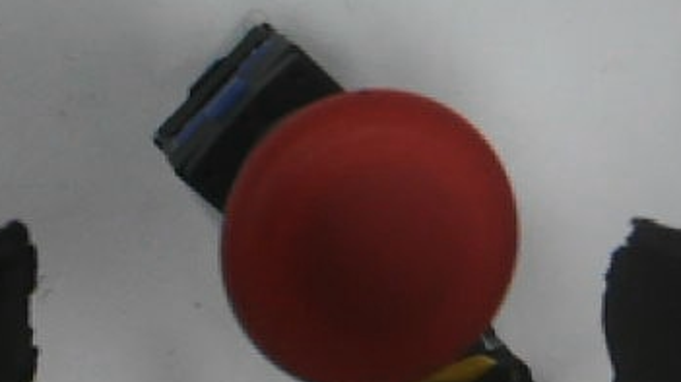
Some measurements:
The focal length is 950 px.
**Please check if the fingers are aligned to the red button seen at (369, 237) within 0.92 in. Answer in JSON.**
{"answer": true}

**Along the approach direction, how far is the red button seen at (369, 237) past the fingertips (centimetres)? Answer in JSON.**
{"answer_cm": 0.8}

